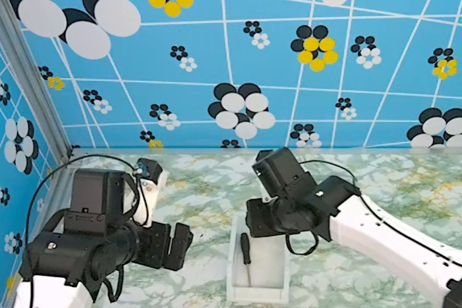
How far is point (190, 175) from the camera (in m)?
1.183
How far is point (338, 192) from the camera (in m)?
0.663
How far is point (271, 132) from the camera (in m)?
1.228
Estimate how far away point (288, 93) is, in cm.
114.1
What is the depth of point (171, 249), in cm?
69.5
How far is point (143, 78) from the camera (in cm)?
111.1
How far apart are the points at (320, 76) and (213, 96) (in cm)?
25.5
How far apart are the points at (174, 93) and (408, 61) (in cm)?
53.5
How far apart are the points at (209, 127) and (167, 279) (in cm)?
40.9
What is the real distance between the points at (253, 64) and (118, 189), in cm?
58.3
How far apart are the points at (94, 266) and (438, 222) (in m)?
0.807
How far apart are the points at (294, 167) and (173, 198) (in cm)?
51.0
